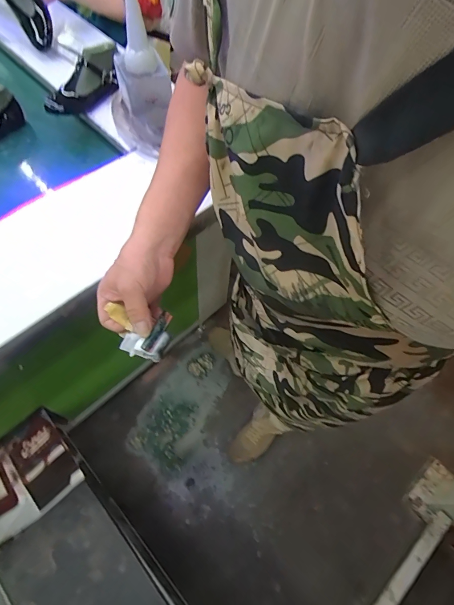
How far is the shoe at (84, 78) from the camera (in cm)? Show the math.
Edges: (112, 42), (57, 115)
Actual size across the line of sight ≈ 21.8 cm
Size in the image = sqrt((112 - 57)^2 + (115 - 42)^2) = 91 px
Focal length ≈ 340 px
Distance from the camera = focal length * actual size / size in the image = 340 * 21.8 / 91 = 81.5 cm
